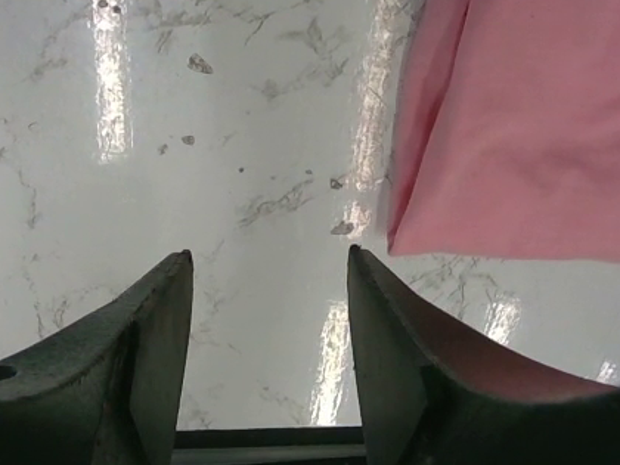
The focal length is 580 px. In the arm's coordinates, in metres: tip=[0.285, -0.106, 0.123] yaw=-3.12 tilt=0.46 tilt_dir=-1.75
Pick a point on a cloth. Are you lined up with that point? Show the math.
Cloth: at (569, 109)
Spot straight below the gripper: (245, 126)
Gap right in the picture: about 0.136 m
Gap up in the picture: about 0.007 m
Picture right, in the arm's axes = (cos(yaw), sin(yaw)) = (cos(-3.12), sin(-3.12)) = (-1.000, -0.022)
Picture up, in the arm's axes = (-sin(yaw), cos(yaw)) = (0.022, -1.000)
Move = gap right * picture right + gap up * picture up = 0.136 * (-1.000, -0.022) + 0.007 * (0.022, -1.000) = (-0.136, -0.010) m
New position = tip + move = (0.285, -0.106) + (-0.136, -0.010) = (0.149, -0.116) m
Distance to move = sqrt((-0.136)^2 + (-0.010)^2) = 0.136 m
Lined up (within 0.02 m)? 0.136 >= 0.02, so no
